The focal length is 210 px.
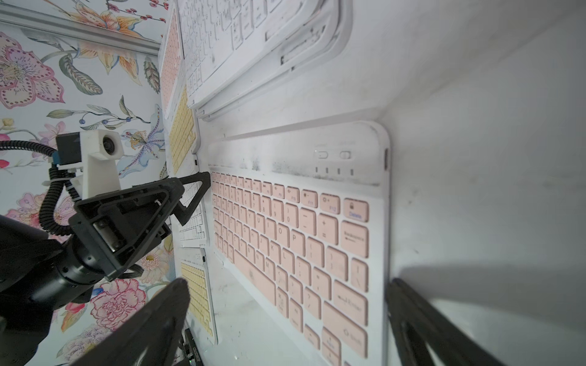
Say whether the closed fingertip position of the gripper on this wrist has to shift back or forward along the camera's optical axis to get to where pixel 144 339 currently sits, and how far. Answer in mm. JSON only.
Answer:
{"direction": "back", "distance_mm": 27}

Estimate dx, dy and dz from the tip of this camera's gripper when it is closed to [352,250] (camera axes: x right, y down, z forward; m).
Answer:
(0.035, -0.014, 0.014)

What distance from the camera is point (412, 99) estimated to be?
84 millimetres

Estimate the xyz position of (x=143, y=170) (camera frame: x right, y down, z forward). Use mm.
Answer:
(-464, -16, 664)

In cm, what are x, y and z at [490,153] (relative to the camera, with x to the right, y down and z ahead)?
(6.8, -0.7, 6.8)

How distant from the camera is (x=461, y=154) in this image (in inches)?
2.89

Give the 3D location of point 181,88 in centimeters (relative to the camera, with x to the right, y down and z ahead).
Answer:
(-19.5, -15.2, 38.2)

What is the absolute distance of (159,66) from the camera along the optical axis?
1.963ft

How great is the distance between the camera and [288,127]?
148mm

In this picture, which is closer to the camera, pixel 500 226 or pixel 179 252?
pixel 500 226

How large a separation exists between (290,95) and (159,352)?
14.2 cm

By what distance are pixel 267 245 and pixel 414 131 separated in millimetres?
138

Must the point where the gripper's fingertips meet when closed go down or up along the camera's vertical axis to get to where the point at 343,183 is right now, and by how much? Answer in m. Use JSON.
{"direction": "up", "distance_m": 0.047}

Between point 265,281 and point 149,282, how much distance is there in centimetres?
70.7

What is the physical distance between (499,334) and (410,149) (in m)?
0.066

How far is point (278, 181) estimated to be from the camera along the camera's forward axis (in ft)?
0.520

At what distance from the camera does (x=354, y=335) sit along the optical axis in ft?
0.365

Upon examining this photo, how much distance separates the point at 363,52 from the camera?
99 mm

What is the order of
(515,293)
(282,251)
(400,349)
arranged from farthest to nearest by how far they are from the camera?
(282,251), (400,349), (515,293)

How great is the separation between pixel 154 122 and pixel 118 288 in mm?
499

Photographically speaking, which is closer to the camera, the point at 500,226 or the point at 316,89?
the point at 500,226

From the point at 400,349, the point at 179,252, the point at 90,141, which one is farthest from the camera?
the point at 179,252

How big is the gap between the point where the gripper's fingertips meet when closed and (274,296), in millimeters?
93

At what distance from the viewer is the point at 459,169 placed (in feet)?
0.244

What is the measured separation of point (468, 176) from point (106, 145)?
1.003ft

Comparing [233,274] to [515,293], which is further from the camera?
[233,274]

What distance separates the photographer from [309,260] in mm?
136
